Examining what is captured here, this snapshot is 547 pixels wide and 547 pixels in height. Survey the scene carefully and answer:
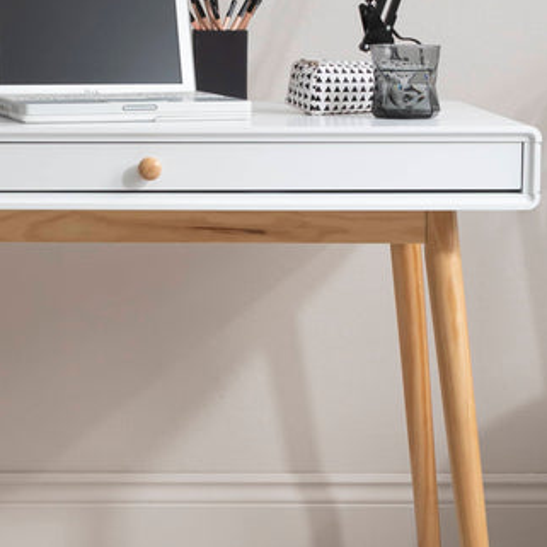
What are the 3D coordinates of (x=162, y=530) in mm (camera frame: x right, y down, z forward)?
(-176, 407, 2401)

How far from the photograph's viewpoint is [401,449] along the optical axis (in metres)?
2.44

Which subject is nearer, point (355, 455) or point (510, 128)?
point (510, 128)

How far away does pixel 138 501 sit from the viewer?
2.40 metres

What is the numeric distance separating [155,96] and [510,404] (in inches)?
33.4

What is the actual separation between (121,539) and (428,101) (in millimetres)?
925

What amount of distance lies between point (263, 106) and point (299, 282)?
374 mm

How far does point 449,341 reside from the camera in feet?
6.03

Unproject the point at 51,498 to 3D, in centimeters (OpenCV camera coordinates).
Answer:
(-35, 36, 239)

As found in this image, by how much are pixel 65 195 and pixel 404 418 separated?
0.88 meters

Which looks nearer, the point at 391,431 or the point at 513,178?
the point at 513,178

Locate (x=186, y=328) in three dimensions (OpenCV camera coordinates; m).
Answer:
(-0.14, 0.09, 2.40)

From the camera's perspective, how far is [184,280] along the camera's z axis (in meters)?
2.39

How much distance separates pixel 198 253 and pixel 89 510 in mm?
442

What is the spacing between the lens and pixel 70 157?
175 centimetres

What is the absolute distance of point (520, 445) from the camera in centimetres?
246

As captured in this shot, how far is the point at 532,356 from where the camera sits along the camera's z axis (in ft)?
8.03

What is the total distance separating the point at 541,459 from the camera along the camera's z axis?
2460 millimetres

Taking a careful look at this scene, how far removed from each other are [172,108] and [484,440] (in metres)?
0.91

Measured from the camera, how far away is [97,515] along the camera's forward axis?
2392 mm

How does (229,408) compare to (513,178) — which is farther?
(229,408)
